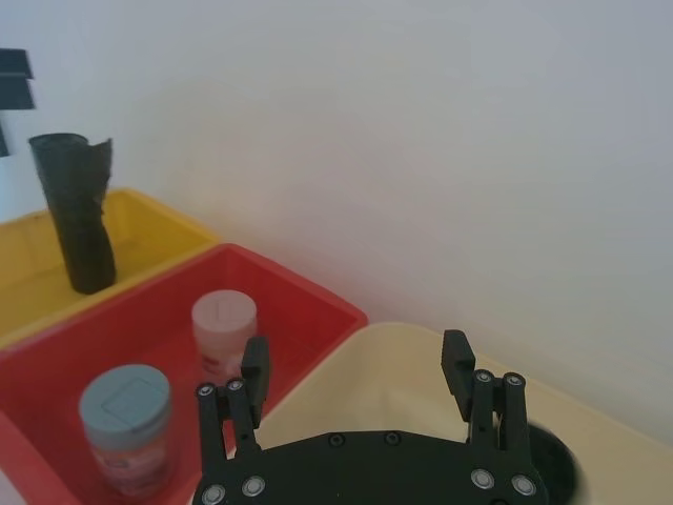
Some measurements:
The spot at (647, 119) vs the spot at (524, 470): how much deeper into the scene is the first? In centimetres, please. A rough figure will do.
16 cm.
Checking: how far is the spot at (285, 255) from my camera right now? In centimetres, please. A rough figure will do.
48 cm.
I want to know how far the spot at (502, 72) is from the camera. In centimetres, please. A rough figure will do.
29 cm.
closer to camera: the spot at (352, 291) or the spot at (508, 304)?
The spot at (508, 304).
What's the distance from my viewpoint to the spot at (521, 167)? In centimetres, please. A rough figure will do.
31 cm.
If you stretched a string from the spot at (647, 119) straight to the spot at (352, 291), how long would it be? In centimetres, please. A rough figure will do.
29 cm.
